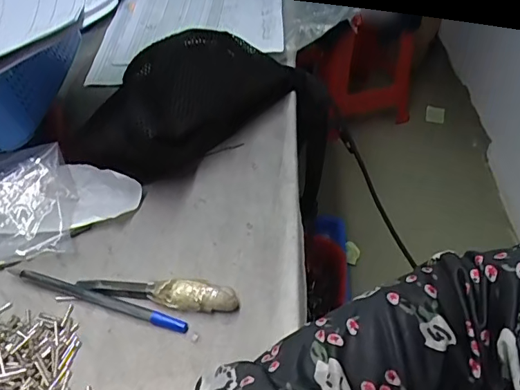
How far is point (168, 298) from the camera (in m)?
0.311
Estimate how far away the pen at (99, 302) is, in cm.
32.2
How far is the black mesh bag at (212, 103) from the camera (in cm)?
44.0
